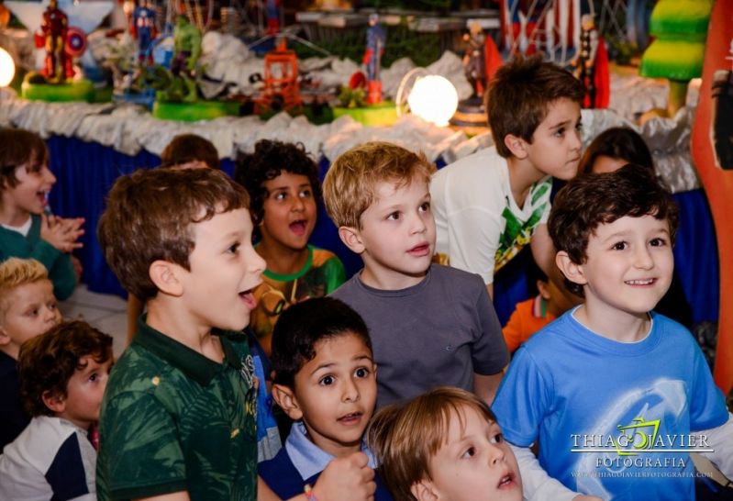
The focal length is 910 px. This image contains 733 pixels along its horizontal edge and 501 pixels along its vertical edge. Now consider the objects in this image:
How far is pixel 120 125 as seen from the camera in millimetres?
4691

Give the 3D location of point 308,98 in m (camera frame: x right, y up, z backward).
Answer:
(-0.29, 0.75, -4.49)

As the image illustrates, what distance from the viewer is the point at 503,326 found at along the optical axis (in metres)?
3.53

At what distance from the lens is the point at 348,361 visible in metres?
1.88

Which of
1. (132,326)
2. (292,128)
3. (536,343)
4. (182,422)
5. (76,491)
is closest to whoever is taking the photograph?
(182,422)

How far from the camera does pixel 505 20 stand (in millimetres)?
4961

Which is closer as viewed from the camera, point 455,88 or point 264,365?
point 264,365

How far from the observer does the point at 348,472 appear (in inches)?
68.4

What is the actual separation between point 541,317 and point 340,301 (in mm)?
1260

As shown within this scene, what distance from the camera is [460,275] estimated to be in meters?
2.18

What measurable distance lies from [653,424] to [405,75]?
3029 mm

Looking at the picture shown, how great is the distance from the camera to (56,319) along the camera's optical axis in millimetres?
2816

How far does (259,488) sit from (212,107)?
314cm

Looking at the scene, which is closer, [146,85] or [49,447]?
[49,447]

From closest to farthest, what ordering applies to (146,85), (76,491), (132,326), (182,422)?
(182,422)
(76,491)
(132,326)
(146,85)

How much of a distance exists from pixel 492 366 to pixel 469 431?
0.53m

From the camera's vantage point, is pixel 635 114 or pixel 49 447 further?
pixel 635 114

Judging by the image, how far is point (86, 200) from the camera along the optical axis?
502cm

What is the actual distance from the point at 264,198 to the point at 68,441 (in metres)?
0.99

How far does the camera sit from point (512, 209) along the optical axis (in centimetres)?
263

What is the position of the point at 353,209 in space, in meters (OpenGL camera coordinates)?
(-0.03, 0.10, -2.13)

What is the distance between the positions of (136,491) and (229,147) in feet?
9.53

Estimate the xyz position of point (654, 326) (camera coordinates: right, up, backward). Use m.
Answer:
(0.57, -0.15, -1.80)
